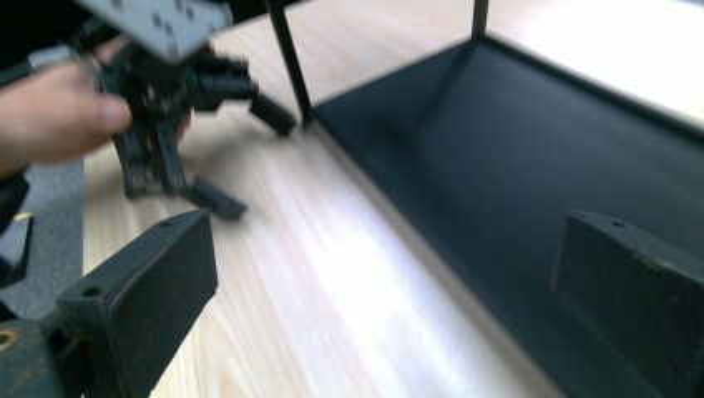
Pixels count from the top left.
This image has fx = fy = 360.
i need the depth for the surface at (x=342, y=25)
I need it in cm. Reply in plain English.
The z-distance from the camera to the surface at (x=342, y=25) is 42.6 cm.

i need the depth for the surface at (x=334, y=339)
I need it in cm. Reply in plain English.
The z-distance from the camera to the surface at (x=334, y=339) is 17.7 cm.

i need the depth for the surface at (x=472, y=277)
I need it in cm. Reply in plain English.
The z-distance from the camera to the surface at (x=472, y=277) is 18.6 cm.

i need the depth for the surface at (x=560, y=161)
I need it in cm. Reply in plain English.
The z-distance from the camera to the surface at (x=560, y=161) is 22.9 cm.

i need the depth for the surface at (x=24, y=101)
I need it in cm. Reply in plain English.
The z-distance from the camera to the surface at (x=24, y=101) is 22.3 cm.

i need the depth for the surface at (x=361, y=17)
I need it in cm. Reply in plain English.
The z-distance from the camera to the surface at (x=361, y=17) is 43.7 cm.

